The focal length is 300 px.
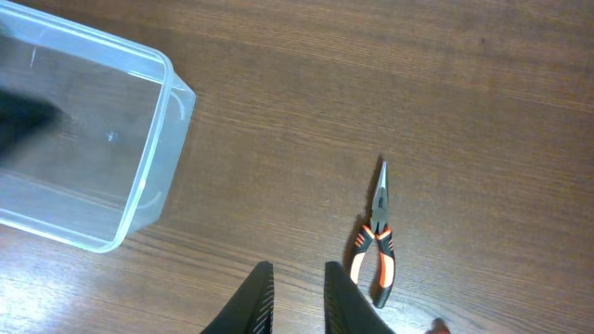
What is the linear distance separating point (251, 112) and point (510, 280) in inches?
14.41

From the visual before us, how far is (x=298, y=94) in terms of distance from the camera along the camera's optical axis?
1.183ft

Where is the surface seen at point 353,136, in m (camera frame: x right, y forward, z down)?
(0.070, 0.359, -0.035)

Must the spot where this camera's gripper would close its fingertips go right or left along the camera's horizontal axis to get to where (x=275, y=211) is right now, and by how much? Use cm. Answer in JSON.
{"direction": "left", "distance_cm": 2.2}

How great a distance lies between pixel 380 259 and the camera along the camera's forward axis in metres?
0.356

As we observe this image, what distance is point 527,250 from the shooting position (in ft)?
1.157

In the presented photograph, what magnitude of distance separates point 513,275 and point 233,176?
1.155ft

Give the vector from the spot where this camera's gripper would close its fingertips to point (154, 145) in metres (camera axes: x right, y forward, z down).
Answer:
(-0.121, 0.166, -0.053)

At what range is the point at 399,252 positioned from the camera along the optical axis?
355 mm

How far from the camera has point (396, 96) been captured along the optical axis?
0.358 m

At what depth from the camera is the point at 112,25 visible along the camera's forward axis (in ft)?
1.200

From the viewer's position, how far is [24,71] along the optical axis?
36.6cm

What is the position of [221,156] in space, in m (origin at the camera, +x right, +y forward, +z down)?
(-0.087, 0.361, -0.012)

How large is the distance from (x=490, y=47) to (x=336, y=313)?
1.333ft

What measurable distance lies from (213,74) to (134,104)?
10.3 centimetres

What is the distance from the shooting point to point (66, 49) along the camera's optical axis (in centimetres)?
36.2

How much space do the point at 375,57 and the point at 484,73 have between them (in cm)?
13.2

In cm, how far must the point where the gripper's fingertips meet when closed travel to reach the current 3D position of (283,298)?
29.0

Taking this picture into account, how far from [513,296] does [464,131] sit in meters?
0.204

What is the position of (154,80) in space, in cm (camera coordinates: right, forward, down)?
(-16.9, 36.3, -10.4)

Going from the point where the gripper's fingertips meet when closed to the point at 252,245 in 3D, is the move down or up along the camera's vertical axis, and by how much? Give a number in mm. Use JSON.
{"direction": "down", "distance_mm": 60}

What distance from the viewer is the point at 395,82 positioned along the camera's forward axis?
1.176 feet
